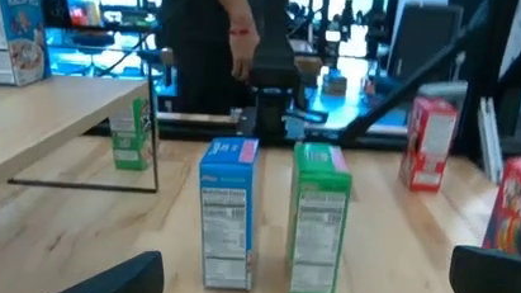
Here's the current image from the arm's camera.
1. Tell me how wide the blue cereal box located at (228, 182) is. Tell me briefly.
I'd say 4.5 centimetres.
2. What's the biggest dimension of the blue cereal box located at (228, 182)? Tell me briefly.
My estimate is 13.8 centimetres.
3. At what distance from the camera does the blue cereal box located at (228, 182) appear? Tell me briefly.
It's 34.0 centimetres away.
4. So how far is the blue cereal box located at (228, 182) from the green box located at (321, 175)? Tell me briefly.
Estimated: 7.6 centimetres.
